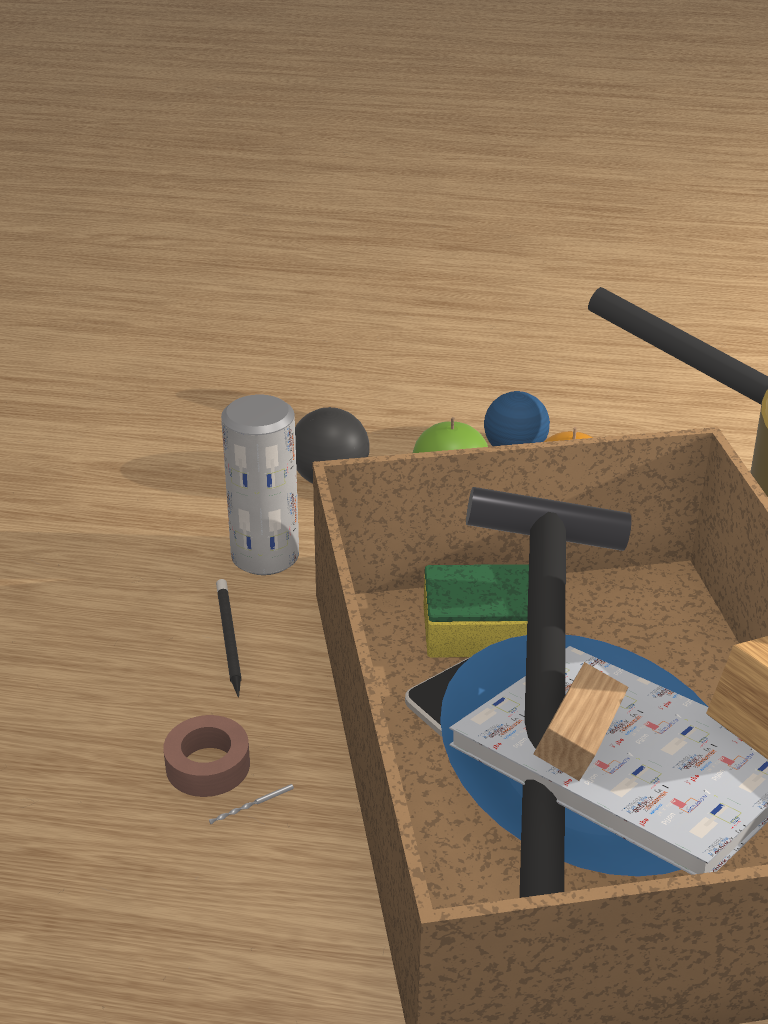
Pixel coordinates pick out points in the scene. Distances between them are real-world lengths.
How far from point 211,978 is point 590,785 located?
0.235 metres

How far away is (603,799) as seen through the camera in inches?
29.66

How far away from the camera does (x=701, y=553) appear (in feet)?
3.396

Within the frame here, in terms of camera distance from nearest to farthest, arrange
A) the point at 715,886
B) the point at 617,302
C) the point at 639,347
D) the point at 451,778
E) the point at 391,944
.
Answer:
the point at 715,886 < the point at 391,944 < the point at 451,778 < the point at 617,302 < the point at 639,347

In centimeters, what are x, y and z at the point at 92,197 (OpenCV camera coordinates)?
(-35.5, -38.3, 165.5)

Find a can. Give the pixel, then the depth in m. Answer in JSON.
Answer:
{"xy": [261, 483], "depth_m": 0.991}

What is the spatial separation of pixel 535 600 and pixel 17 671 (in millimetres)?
367

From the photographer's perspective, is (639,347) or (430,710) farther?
(639,347)

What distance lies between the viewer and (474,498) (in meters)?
0.923

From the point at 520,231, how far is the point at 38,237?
21.87 inches

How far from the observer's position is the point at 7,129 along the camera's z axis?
1.848 metres

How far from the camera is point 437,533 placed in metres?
1.002

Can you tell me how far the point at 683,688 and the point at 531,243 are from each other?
0.778m

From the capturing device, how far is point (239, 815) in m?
0.845

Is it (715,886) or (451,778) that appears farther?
(451,778)

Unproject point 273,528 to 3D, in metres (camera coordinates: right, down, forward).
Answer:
(-0.083, 0.012, 1.016)

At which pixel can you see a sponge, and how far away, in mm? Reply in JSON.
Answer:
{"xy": [473, 607], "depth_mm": 947}

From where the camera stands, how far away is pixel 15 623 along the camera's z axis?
0.995 m

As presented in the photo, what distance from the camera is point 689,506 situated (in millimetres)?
1028
